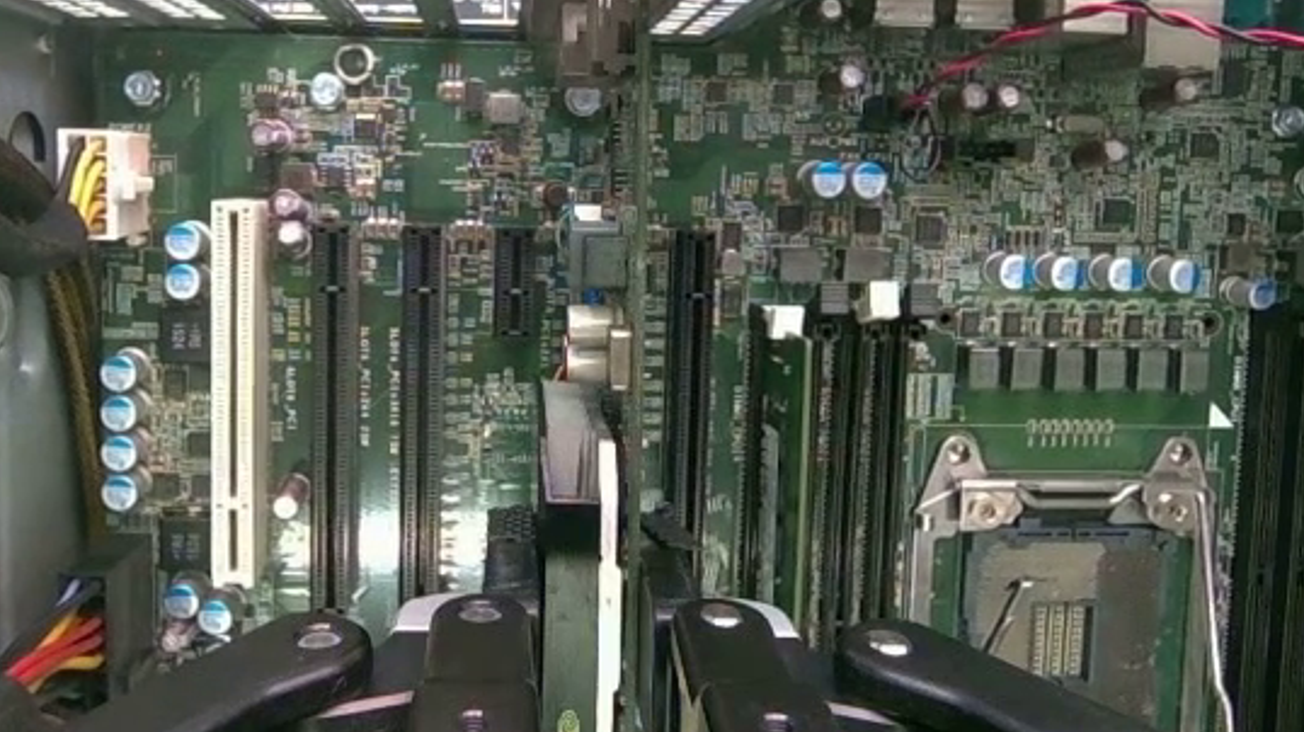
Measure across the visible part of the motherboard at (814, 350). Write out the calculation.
Real size ~ 27.4 cm
Opposite edges: (104, 290), (1246, 387)
Apparent size = sqrt((1246 - 104)**2 + (387 - 290)**2) = 1146 px
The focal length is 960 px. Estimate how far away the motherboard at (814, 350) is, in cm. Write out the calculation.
Distance = focal length * real size / apparent size = 960 * 27.4 / 1146 = 23.0 cm
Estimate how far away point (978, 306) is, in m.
0.23
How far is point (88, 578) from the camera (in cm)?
20.2
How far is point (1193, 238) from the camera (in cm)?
22.8
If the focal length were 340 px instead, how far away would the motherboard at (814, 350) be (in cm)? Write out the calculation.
Distance = focal length * real size / apparent size = 340 * 27.4 / 1146 = 8.1 cm
